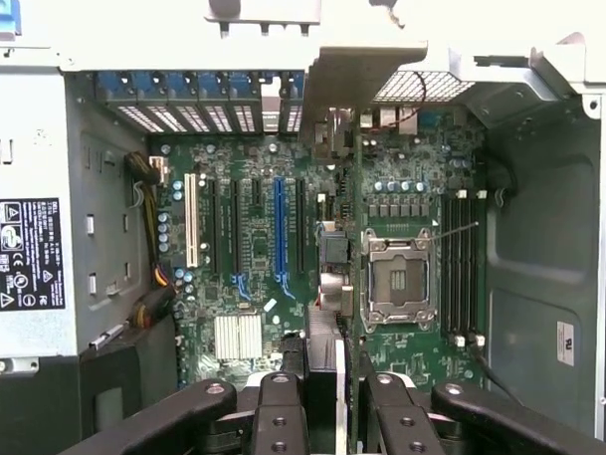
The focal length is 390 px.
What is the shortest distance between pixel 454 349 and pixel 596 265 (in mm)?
173

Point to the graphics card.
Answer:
[327, 341]

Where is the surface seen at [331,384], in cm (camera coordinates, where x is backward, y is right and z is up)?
(-11.4, 0.8, -4.6)

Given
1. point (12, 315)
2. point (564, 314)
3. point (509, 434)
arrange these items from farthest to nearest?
point (564, 314), point (12, 315), point (509, 434)

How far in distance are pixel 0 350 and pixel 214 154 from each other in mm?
225

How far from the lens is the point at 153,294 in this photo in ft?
1.016

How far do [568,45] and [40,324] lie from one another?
36.3 centimetres

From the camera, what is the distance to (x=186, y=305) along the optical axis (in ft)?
1.218

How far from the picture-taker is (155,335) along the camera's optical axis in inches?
11.96

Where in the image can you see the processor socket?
[397, 281]

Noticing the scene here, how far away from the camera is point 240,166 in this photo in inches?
14.73

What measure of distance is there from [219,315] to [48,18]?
262mm

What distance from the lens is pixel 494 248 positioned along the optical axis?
38.7cm

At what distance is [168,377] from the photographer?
1.101 feet

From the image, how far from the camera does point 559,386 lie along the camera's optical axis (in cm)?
29.6

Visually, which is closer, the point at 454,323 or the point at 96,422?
the point at 96,422

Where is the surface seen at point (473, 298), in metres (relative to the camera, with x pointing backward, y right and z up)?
(-0.393, 0.172, -0.071)

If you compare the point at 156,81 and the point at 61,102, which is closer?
the point at 61,102

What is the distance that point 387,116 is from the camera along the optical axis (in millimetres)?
355
